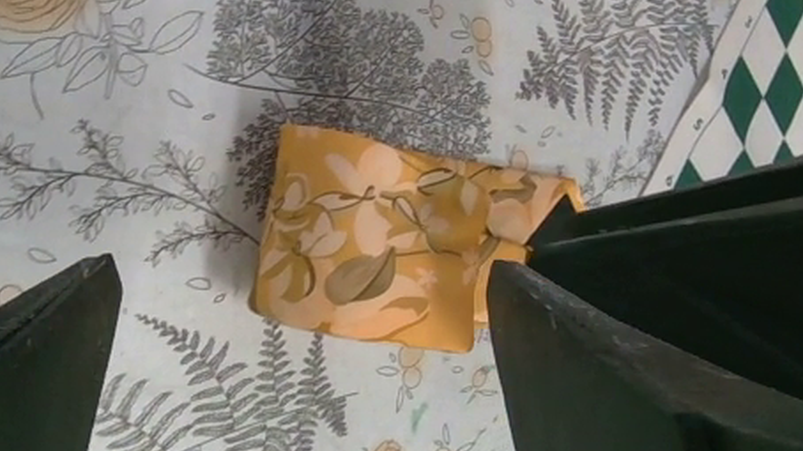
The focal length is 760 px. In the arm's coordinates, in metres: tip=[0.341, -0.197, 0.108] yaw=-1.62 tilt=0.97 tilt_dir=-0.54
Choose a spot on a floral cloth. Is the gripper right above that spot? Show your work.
Floral cloth: at (395, 221)
Going straight down, the gripper lands at: (115, 227)
Gap right in the image: about 0.064 m
Gap up in the image: about 0.003 m
Image right, in the arm's axes = (cos(yaw), sin(yaw)) = (cos(-1.62), sin(-1.62)) = (-0.049, -0.999)
Image up, in the arm's axes = (-sin(yaw), cos(yaw)) = (0.999, -0.049)
Move = gap right * image right + gap up * image up = 0.064 * (-0.049, -0.999) + 0.003 * (0.999, -0.049) = (0.000, -0.064) m
Goal = tip + move = (0.341, -0.197) + (0.000, -0.064) = (0.341, -0.261) m
Length of the move = sqrt(0.000^2 + (-0.064)^2) = 0.064 m
Lined up (within 0.02 m)? 0.064 >= 0.02, so no
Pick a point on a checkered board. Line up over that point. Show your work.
Checkered board: at (759, 119)
Going straight down, the gripper lands at: (115, 227)
Gap right in the image: about 0.381 m
Gap up in the image: about 0.041 m
Image right, in the arm's axes = (cos(yaw), sin(yaw)) = (cos(-1.62), sin(-1.62)) = (-0.049, -0.999)
Image up, in the arm's axes = (-sin(yaw), cos(yaw)) = (0.999, -0.049)
Move = gap right * image right + gap up * image up = 0.381 * (-0.049, -0.999) + 0.041 * (0.999, -0.049) = (0.022, -0.383) m
Goal = tip + move = (0.341, -0.197) + (0.022, -0.383) = (0.363, -0.580) m
Length of the move = sqrt(0.022^2 + (-0.383)^2) = 0.384 m
Lined up to begin with (within 0.02 m)? 0.384 >= 0.02, so no
